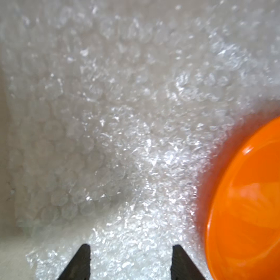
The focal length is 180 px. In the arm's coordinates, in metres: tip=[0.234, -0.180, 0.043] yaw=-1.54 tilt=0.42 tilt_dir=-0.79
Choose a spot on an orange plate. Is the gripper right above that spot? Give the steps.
Orange plate: at (273, 204)
Spot straight below the gripper: (116, 222)
Offset right in the picture ≈ 0.146 m
Offset up in the picture ≈ -0.004 m
Picture right, in the arm's axes = (cos(yaw), sin(yaw)) = (cos(-1.54), sin(-1.54)) = (0.031, -1.000)
Picture up, in the arm's axes = (-sin(yaw), cos(yaw)) = (1.000, 0.031)
Move = offset right * picture right + offset up * picture up = 0.146 * (0.031, -1.000) + (-0.004) * (1.000, 0.031) = (0.001, -0.146) m
New position = tip + move = (0.234, -0.180) + (0.001, -0.146) = (0.235, -0.326) m
Length of the move = sqrt(0.001^2 + (-0.146)^2) = 0.146 m
Lined up (within 0.02 m)? 0.146 >= 0.02, so no
